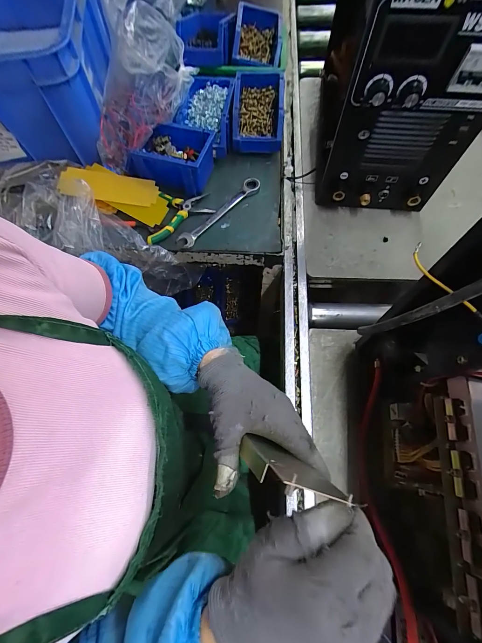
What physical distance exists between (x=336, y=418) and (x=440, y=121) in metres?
0.460

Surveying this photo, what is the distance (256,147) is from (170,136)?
0.175 metres

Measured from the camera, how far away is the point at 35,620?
0.153 meters

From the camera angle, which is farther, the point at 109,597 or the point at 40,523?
the point at 109,597

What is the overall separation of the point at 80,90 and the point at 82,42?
0.139m

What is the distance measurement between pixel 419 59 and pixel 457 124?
0.113 meters

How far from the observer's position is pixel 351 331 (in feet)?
1.559

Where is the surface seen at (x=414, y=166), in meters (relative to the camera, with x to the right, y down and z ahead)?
(0.292, -0.260, 0.491)

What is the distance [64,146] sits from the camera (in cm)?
54.9

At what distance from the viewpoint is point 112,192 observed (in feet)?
1.783

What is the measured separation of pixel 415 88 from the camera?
0.385m

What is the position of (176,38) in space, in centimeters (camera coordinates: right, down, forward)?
(-11.5, -49.9, 52.0)

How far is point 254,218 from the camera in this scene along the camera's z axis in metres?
0.559

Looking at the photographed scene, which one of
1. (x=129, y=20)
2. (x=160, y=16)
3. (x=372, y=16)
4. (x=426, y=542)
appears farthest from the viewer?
(x=160, y=16)

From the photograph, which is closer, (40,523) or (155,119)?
(40,523)

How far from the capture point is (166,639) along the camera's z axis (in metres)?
0.178

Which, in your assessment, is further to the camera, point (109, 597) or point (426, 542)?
point (426, 542)

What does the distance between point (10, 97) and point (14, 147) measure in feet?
0.288

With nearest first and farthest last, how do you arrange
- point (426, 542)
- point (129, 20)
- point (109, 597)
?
1. point (109, 597)
2. point (426, 542)
3. point (129, 20)

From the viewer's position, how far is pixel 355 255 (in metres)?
0.534

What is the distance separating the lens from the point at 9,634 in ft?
0.469

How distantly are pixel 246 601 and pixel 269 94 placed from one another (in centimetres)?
80.4

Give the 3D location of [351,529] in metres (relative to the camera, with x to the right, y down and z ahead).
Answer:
(0.071, 0.134, 0.178)
